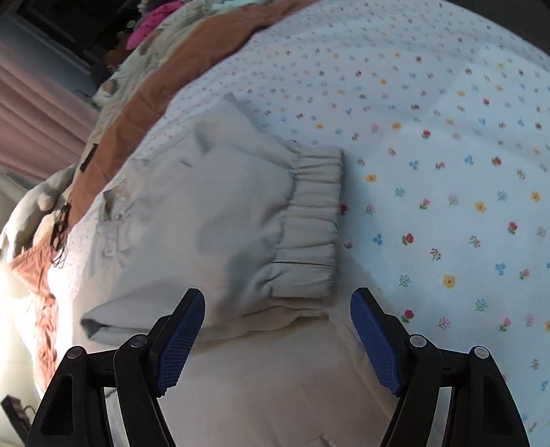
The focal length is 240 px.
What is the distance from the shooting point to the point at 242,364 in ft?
0.498

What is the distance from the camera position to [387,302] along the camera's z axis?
12.2cm

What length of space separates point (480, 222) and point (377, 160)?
84mm

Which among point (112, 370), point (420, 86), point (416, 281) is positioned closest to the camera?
point (112, 370)

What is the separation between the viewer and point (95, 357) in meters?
0.060

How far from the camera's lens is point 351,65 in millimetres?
219

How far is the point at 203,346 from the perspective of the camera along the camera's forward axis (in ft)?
0.581

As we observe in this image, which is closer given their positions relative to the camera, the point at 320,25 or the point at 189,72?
the point at 320,25

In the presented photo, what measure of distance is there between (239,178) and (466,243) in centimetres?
14.9

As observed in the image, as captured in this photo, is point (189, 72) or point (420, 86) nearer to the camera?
point (420, 86)

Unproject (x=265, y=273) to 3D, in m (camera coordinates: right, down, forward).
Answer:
(-0.006, 0.029, 0.138)

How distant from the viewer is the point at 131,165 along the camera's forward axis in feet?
1.357

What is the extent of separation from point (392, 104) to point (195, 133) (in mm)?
230

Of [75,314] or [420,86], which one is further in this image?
[75,314]

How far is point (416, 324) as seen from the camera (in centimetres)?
10.6

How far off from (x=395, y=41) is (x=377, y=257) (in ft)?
0.836

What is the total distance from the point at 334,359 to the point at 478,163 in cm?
15.1

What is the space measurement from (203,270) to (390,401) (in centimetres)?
13.6

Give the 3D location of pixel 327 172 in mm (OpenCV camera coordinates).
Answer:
(35, -34, 157)

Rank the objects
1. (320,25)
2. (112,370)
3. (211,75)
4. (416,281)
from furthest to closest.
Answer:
(211,75), (320,25), (416,281), (112,370)

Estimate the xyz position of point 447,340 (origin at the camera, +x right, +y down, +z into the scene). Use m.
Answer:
(0.090, 0.060, 0.092)

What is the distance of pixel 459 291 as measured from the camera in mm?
97

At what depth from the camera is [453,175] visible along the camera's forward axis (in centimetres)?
11.8
